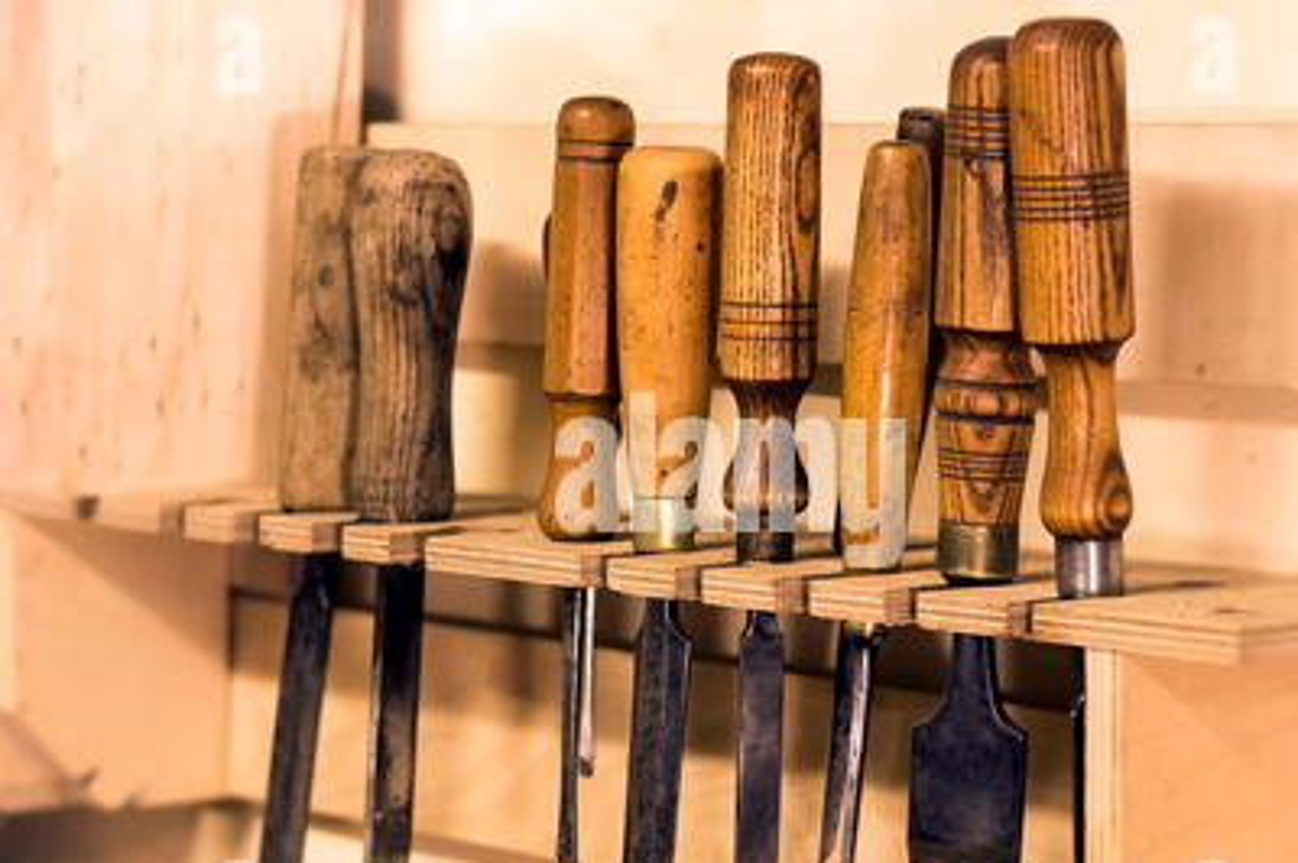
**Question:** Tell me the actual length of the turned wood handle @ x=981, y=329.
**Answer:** 0.143 meters

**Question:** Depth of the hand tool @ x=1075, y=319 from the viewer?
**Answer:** 0.985 meters

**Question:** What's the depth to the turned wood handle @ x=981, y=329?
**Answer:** 1.006 meters

